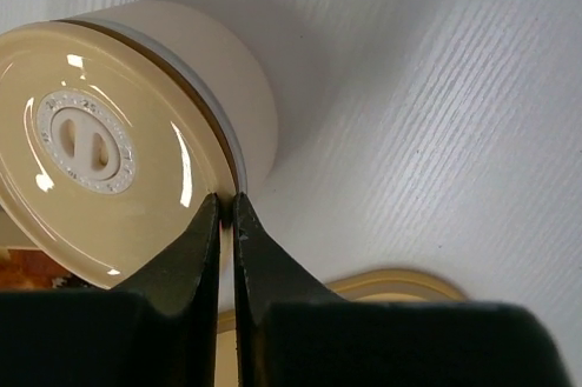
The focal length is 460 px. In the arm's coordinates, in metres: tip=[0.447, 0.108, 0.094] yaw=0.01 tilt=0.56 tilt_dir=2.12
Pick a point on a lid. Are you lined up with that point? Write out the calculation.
Lid: pixel (100, 157)
Where the gripper would land: (256, 153)
Error right in the image ≈ -0.048 m
Error up in the image ≈ 0.006 m
Image right, in the arm's axes = (cos(yaw), sin(yaw)) = (cos(0.01), sin(0.01)) = (1.000, 0.010)
Image up, in the arm's axes = (-sin(yaw), cos(yaw)) = (-0.010, 1.000)
Move = error right × image right + error up × image up = -0.048 × (1.000, 0.010) + 0.006 × (-0.010, 1.000) = (-0.048, 0.006) m
Goal = tip + move = (0.447, 0.108) + (-0.048, 0.006) = (0.399, 0.114) m
Distance to move = √((-0.048)² + 0.006²) = 0.048 m
Lined up (within 0.02 m)? 0.048 ≥ 0.02, so no
